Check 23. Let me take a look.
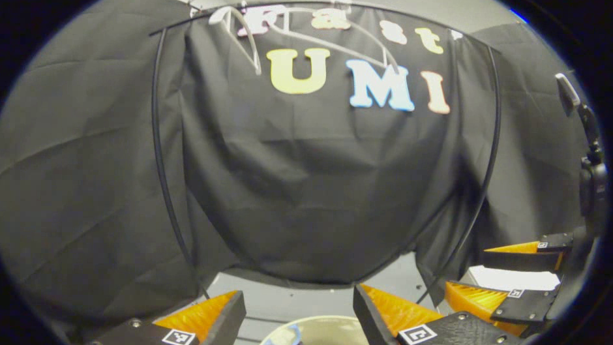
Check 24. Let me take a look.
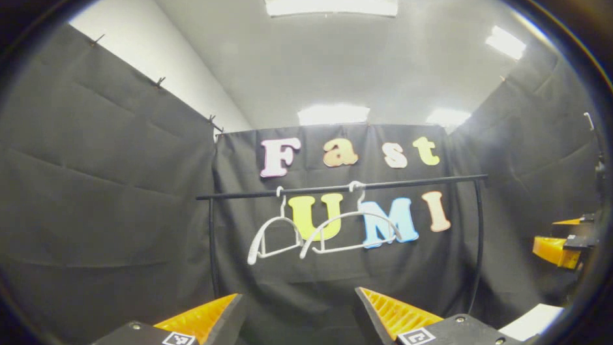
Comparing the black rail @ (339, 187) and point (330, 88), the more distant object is point (330, 88).
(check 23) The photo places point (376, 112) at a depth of 89 cm.
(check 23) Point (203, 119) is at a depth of 101 cm.
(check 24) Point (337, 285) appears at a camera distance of 95 cm.
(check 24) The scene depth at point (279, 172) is 144 cm.
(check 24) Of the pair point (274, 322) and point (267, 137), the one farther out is point (267, 137).
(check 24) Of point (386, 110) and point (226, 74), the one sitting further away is point (386, 110).
